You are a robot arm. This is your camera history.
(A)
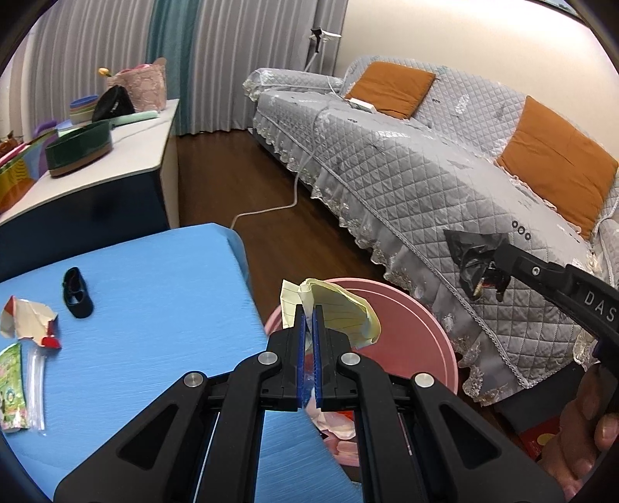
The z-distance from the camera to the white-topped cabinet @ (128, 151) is 11 inches.
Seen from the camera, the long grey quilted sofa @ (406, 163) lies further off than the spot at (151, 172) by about 11 inches.
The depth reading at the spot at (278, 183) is 46 inches.
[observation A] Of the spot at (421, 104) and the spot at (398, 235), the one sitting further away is the spot at (421, 104).
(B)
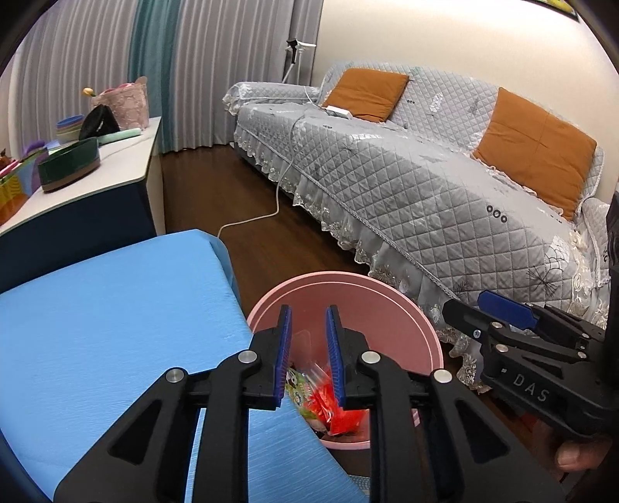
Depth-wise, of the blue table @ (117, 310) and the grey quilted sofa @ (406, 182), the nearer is the blue table.
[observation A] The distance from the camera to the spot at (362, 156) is 26 inches.
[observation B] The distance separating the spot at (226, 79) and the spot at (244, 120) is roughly 32 inches.
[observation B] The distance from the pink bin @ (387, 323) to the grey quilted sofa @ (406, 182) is 13 inches.
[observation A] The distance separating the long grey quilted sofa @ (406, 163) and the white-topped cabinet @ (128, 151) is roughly 23 inches.
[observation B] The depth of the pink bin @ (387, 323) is 14 inches.
